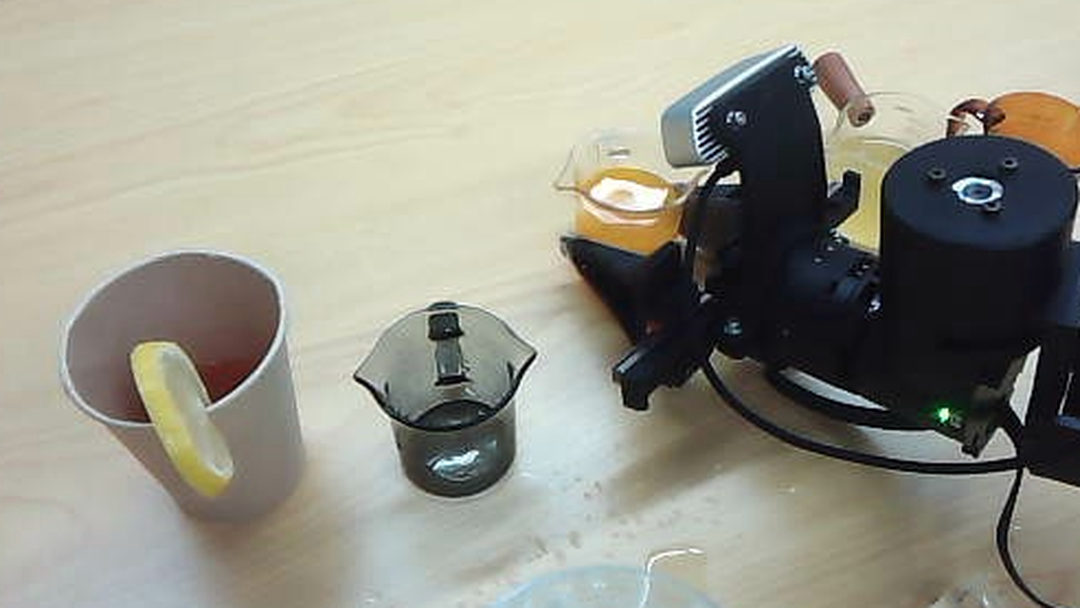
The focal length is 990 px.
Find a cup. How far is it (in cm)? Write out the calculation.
Position in the image: (203, 301)
Endpoints: (163, 255), (194, 515)
Apparent size = sqrt((194 - 163)**2 + (515 - 255)**2) = 262 px
Physical size ~ 10.3 cm
Distance = focal length * physical size / apparent size = 990 * 10.3 / 262 = 38.9 cm
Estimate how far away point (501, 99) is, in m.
0.579
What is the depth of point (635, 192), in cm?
46.1
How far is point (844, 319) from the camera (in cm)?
37.4
